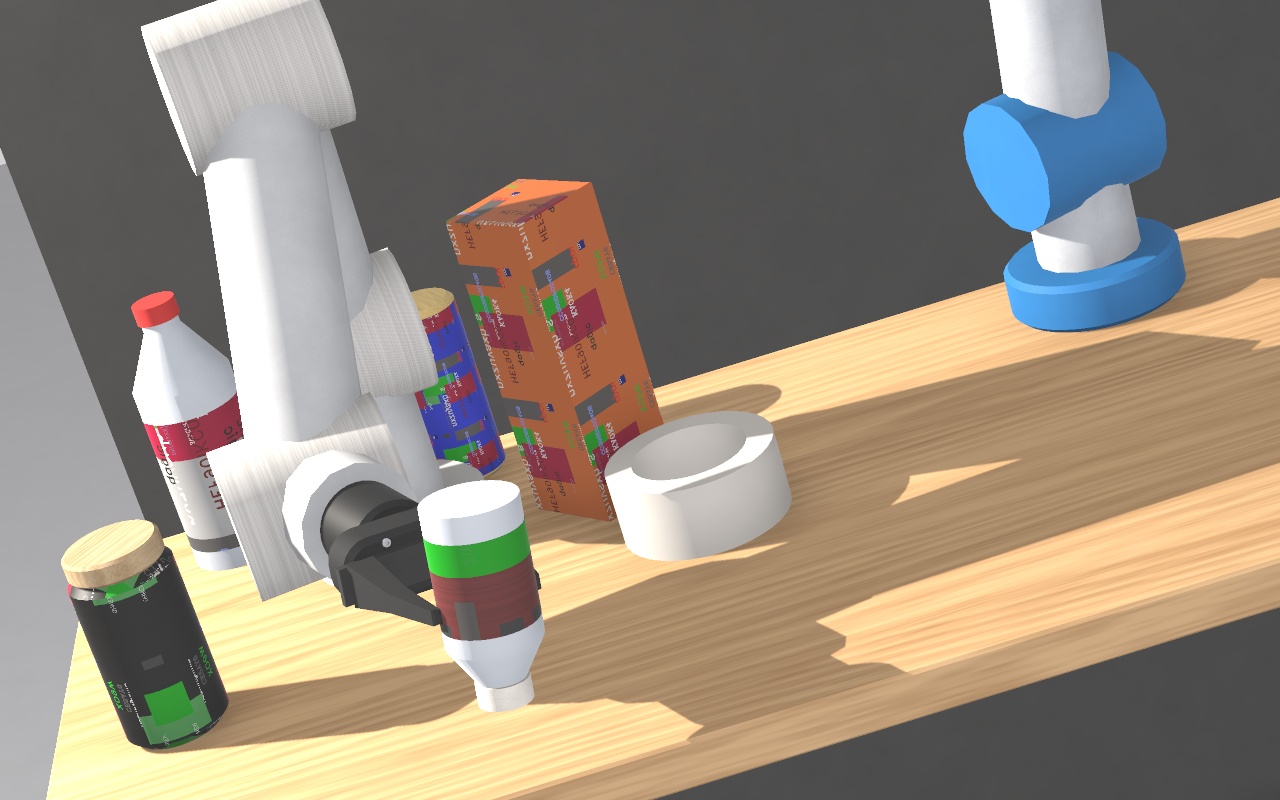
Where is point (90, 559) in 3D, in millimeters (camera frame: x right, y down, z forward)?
(-327, 95, 1563)

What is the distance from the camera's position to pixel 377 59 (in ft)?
6.905

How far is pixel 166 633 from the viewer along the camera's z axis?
5.163 ft

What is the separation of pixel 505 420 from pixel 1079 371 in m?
0.638

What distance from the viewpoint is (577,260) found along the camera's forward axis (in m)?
1.682

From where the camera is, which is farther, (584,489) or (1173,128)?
(1173,128)

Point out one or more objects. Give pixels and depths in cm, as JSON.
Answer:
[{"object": "jar", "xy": [144, 634], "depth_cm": 156.7}]

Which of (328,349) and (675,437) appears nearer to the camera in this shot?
(328,349)

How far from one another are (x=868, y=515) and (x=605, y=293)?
0.747 feet

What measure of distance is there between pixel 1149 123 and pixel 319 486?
2.090 feet

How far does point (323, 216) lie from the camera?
1584 mm

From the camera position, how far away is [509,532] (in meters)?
1.340

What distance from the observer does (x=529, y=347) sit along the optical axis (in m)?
1.695

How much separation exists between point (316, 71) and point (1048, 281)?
1.760 feet

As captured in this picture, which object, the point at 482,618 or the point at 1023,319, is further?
the point at 1023,319

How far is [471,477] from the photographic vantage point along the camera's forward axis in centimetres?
176.4

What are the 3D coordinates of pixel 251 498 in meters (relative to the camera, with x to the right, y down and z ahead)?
(-0.226, 0.057, 1.526)

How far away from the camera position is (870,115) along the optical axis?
2170 mm
